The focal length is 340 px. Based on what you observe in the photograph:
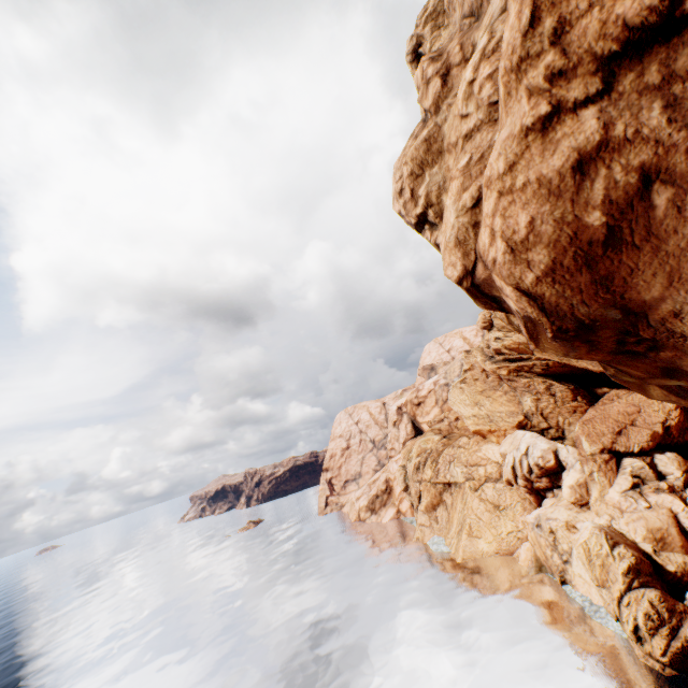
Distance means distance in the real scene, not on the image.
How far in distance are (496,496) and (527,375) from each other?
19240mm

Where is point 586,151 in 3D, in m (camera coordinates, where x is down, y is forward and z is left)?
(-2.87, 5.12, -3.61)

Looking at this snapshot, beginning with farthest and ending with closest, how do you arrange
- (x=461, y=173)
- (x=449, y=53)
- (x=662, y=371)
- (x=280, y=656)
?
(x=280, y=656) > (x=449, y=53) > (x=461, y=173) > (x=662, y=371)

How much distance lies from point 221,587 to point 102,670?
20.7 meters

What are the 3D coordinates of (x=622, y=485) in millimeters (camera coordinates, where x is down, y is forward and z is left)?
(13201, 32125, -26051)

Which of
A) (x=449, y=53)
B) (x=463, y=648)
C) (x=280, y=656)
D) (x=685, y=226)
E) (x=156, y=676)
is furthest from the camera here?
(x=156, y=676)

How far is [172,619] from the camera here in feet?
194

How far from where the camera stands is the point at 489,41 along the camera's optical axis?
7.57m

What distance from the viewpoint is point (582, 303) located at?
18.9ft

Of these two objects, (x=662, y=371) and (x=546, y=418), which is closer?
(x=662, y=371)

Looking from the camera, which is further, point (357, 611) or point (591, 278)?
point (357, 611)

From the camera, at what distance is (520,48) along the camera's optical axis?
5.44 meters

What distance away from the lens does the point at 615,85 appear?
4723 mm

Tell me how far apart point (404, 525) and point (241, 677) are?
39.1m

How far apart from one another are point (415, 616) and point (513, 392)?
3242 cm

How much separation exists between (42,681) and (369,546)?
53269mm

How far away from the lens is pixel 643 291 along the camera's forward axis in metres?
5.21

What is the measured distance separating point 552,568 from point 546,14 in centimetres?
4746

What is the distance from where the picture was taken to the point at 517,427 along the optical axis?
171ft

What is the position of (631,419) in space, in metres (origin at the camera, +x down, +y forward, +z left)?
(7.68, 34.88, -29.15)

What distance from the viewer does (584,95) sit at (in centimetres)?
498

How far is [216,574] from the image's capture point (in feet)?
249

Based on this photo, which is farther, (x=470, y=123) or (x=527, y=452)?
(x=527, y=452)
